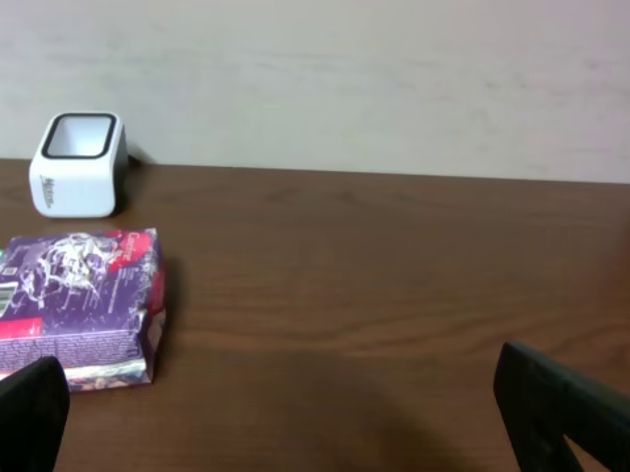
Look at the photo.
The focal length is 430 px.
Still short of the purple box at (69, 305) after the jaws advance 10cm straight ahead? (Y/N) Y
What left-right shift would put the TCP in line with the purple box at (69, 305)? 12.9cm left
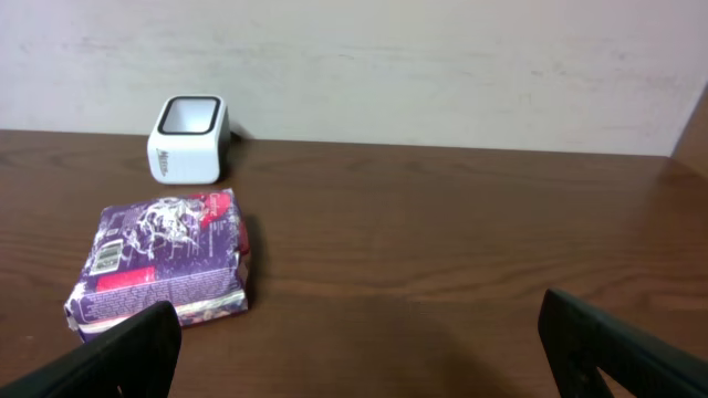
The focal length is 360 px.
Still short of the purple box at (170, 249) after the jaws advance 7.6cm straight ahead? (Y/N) Y
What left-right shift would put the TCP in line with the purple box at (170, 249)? 14.0cm left
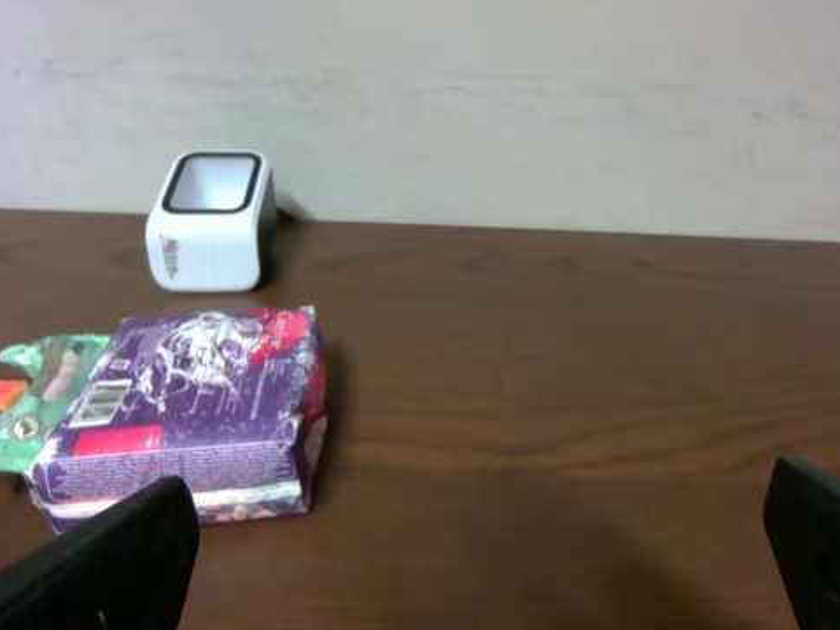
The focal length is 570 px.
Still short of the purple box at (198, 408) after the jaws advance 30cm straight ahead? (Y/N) N
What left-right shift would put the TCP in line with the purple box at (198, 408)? 12.9cm left
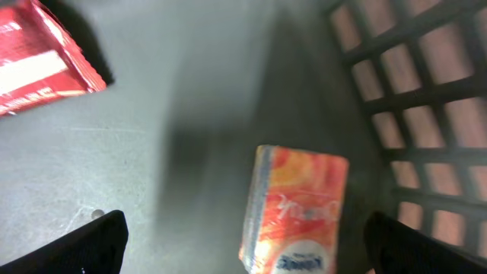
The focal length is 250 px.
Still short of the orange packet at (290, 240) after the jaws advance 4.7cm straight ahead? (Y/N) N
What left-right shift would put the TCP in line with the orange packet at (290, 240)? 2.5cm right
